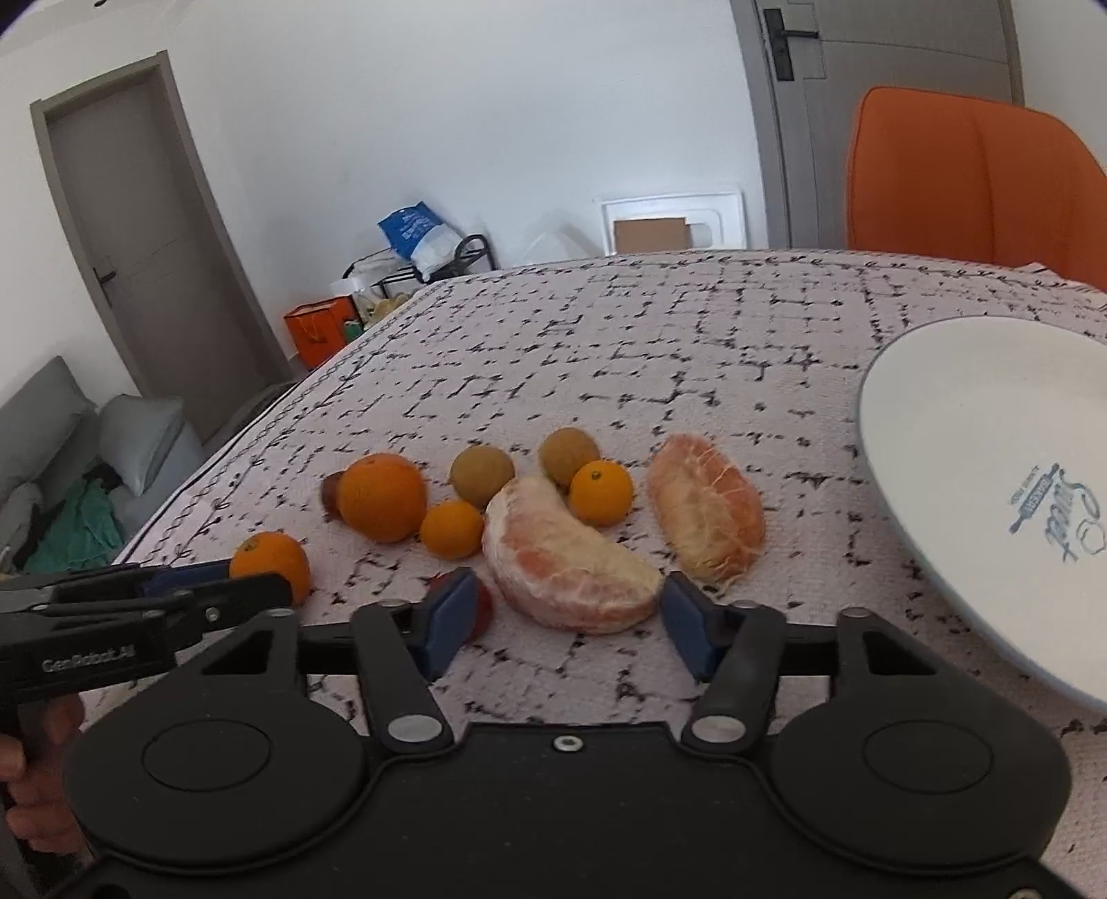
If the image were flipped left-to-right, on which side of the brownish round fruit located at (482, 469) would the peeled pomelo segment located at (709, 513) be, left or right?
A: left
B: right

A: left

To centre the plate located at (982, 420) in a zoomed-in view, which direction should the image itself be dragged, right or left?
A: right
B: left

B: left

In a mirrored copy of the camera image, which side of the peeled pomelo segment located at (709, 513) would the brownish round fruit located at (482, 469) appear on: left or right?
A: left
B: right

B: right

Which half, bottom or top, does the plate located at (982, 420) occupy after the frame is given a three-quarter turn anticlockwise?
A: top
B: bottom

B: bottom

